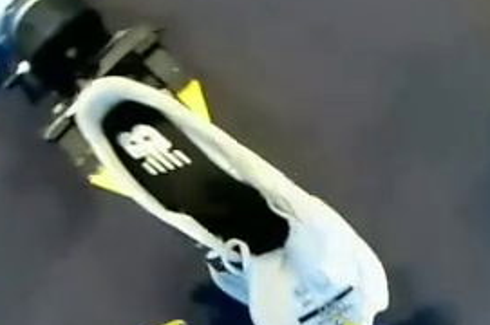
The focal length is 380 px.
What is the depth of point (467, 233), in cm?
35.6
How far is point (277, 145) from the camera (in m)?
0.349
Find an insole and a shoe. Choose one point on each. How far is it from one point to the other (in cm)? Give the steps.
Insole: at (158, 156), depth ≈ 30.3 cm
Shoe: at (210, 183), depth ≈ 30.2 cm
Gap across the image ≈ 4.9 cm
Depth gap = 30.3 - 30.2 = 0.1 cm
Distance = √(gap across the image² + depth gap²) = √(4.9² + 0.1²) = 4.9 cm
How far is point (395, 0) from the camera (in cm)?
36.6
